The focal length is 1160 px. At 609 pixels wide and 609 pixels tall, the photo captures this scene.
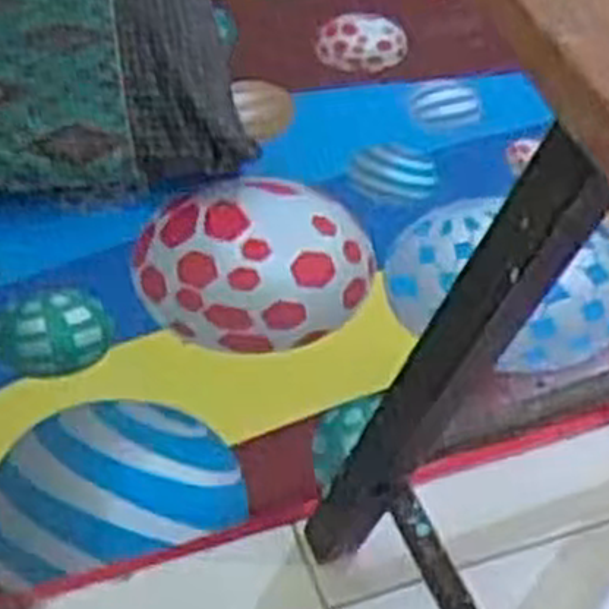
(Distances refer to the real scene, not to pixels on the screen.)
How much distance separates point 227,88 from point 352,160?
0.499 feet

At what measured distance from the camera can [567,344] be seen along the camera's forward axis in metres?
1.017

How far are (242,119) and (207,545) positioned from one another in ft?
1.510

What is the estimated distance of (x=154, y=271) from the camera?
3.552 feet

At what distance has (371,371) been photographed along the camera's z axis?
39.43 inches

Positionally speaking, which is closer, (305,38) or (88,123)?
(88,123)

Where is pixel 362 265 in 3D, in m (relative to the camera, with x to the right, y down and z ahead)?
(0.054, -0.036, 1.093)

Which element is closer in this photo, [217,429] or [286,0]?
[217,429]

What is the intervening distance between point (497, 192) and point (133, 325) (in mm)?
386

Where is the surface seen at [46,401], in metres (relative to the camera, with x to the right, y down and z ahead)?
(-0.217, 0.082, 0.962)

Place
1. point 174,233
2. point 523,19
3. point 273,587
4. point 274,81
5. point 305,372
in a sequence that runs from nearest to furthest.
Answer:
point 523,19
point 273,587
point 305,372
point 174,233
point 274,81

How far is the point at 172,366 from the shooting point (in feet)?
3.275

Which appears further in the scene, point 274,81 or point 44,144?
point 274,81

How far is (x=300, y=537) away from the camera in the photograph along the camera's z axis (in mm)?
915

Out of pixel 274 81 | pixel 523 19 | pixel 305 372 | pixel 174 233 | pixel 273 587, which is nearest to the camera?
pixel 523 19

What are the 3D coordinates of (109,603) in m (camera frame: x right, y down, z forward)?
(-0.150, 0.229, 0.878)

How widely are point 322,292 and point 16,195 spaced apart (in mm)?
307

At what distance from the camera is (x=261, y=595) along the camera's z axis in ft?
2.917

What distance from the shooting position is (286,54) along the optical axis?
1266 millimetres

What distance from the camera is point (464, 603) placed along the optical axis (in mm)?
740

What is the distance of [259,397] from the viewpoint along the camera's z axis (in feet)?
3.208

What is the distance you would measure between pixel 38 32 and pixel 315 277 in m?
0.354

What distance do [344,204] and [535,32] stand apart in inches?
26.47
